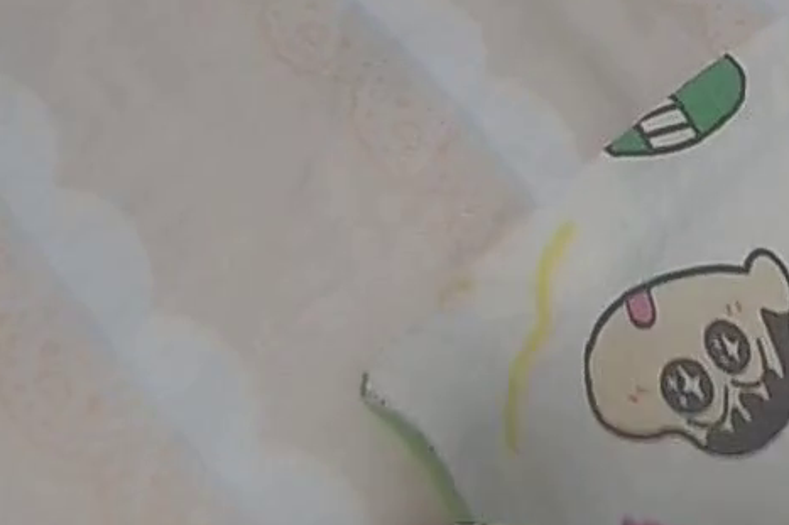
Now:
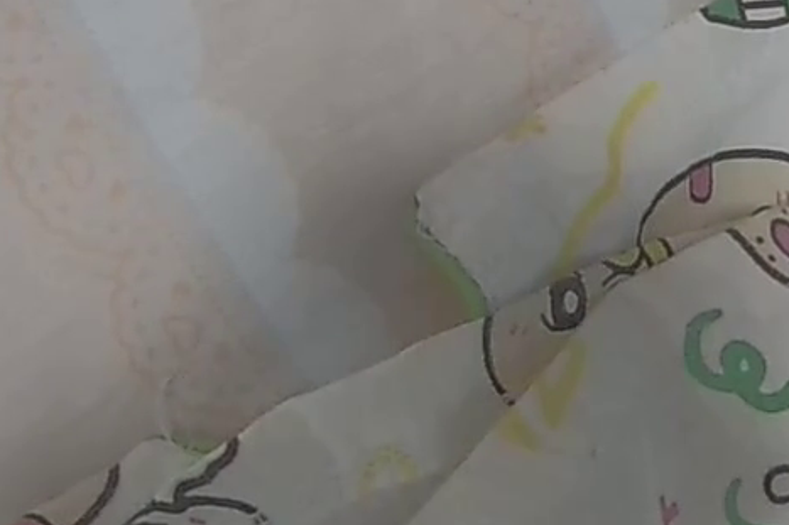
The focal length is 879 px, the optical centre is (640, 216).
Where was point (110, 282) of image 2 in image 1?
[95, 484]
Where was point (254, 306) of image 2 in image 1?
[225, 489]
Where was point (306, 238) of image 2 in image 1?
[265, 422]
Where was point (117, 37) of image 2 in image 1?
[79, 270]
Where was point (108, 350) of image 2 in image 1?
out of view
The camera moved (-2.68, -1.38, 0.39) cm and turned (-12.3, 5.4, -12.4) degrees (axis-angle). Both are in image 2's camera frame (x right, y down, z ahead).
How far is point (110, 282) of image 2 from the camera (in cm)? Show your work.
Same point in image 1: (95, 484)
Lens distortion: too large to triangulate
Depth ≈ 11.7 cm
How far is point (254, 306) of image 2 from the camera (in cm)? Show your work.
Same point in image 1: (225, 489)
Lens distortion: too large to triangulate
Depth ≈ 12.5 cm
